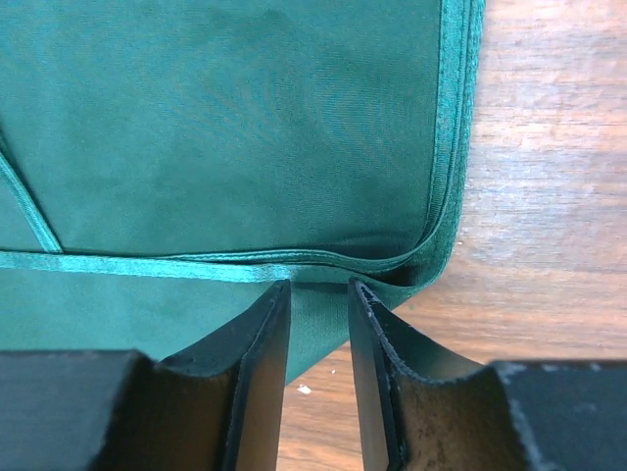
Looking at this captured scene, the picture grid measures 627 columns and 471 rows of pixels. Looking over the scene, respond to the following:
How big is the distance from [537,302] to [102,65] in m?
0.179

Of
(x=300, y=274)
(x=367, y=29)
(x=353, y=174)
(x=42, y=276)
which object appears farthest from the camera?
(x=42, y=276)

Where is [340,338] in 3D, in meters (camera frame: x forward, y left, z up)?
(0.168, -0.008, -0.042)

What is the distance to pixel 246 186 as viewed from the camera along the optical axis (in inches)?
5.66

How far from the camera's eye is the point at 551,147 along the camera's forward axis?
4.67 inches

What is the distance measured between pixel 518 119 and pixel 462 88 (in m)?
0.020

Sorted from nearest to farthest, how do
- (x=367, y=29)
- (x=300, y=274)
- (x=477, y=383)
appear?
1. (x=477, y=383)
2. (x=367, y=29)
3. (x=300, y=274)

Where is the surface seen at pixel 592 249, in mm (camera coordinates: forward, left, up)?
(131, -93, -3)

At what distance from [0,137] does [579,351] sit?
0.814ft

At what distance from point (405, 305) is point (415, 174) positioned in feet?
0.184

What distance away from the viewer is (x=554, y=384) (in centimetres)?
3.3

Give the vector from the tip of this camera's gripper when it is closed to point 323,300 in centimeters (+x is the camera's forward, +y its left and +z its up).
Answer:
(1.1, -0.2, -0.7)

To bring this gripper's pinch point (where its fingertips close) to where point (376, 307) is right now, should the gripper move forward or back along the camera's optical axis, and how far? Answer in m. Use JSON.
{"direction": "back", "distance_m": 0.037}

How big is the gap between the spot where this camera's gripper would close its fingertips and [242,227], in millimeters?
38

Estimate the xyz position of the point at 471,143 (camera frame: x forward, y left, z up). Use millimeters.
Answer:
(122, -48, 31)

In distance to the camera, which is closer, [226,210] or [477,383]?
[477,383]

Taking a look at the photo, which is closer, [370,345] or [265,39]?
[370,345]

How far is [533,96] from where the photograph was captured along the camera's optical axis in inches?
4.44

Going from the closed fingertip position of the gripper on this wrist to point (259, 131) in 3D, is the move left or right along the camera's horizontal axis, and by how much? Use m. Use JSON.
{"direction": "left", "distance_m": 0.020}

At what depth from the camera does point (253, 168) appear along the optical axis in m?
0.139

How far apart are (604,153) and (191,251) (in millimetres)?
153

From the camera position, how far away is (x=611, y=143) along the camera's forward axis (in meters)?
0.115

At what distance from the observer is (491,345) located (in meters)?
0.158

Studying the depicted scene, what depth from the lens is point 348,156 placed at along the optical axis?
0.427ft

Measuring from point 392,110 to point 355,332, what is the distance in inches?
2.75

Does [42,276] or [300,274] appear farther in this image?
[42,276]

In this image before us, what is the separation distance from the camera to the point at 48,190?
6.42 inches
